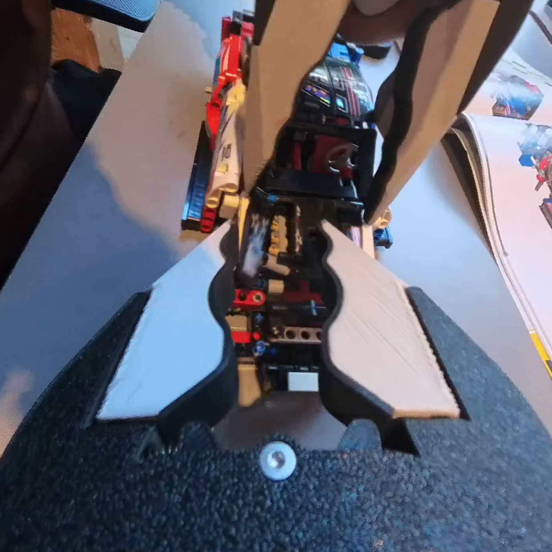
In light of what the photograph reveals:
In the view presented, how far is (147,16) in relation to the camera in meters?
0.345

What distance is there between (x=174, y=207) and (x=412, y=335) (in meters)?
0.174

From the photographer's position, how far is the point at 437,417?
6.4 cm

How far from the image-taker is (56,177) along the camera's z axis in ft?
0.829

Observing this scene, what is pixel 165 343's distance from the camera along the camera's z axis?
0.078 m

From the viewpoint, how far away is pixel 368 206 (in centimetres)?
17.1

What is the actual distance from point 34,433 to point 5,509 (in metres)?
0.012

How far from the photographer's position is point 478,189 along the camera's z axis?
0.867 feet

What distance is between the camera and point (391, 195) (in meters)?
0.159

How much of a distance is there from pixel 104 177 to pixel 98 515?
0.207 metres

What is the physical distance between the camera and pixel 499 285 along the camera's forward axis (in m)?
0.238

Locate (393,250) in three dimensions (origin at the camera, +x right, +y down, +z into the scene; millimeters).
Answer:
(86, -20, 232)

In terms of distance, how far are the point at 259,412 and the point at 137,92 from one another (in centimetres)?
25.3

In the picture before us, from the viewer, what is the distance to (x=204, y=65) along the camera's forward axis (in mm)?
282

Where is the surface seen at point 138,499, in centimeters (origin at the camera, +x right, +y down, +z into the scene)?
(-2.0, 3.3, 5.0)

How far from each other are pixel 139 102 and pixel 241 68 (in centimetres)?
8.9

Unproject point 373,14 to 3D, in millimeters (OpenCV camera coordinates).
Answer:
(45, -121, 139)

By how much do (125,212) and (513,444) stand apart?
0.684ft
